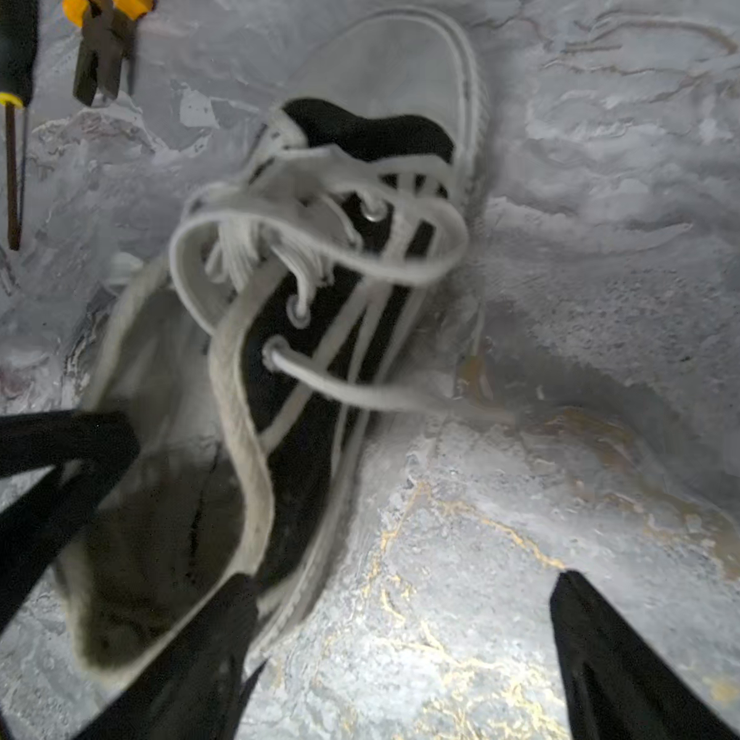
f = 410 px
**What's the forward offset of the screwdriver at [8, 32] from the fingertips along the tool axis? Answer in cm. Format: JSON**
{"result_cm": 28.9}

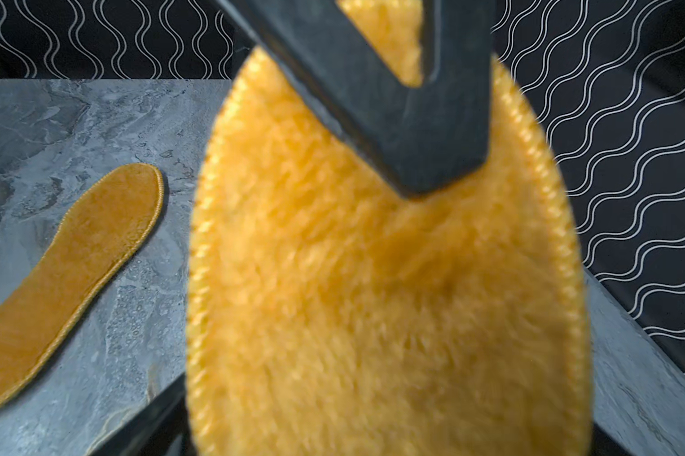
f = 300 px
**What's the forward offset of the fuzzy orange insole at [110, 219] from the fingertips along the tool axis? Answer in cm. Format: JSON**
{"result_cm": 20.2}

